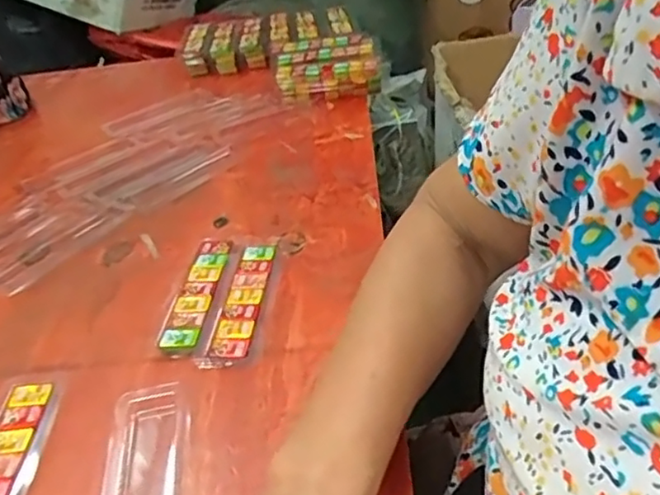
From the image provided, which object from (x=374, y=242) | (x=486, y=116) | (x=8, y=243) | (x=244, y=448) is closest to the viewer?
(x=486, y=116)

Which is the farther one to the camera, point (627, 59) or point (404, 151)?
point (404, 151)

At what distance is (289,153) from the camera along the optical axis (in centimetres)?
63.3

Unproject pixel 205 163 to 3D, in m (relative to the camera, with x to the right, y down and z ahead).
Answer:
(-0.126, -0.085, 0.622)

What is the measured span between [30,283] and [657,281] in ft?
1.511

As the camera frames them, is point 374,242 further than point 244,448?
Yes

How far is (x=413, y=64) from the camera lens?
133.1 cm

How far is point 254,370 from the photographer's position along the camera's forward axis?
15.71 inches

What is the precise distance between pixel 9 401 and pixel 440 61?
2.324 ft

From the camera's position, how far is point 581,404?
0.223 metres

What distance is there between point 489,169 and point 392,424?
139 mm

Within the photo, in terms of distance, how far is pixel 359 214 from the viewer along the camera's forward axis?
1.745 ft

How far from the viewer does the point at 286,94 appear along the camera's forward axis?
0.707 m

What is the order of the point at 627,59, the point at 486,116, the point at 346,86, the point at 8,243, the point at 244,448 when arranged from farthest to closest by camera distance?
the point at 346,86 > the point at 8,243 > the point at 244,448 > the point at 486,116 > the point at 627,59

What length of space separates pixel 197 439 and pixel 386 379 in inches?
5.15

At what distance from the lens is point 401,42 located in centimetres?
137.2

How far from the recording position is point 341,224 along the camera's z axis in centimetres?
52.0

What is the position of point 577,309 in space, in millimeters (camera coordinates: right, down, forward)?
(98, 25, 242)

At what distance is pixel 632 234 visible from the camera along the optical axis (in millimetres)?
214

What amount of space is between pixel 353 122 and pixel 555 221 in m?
0.423

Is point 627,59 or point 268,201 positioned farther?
point 268,201

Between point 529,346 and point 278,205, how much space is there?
0.336 m

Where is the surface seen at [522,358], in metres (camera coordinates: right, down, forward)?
(0.082, 0.047, 0.259)
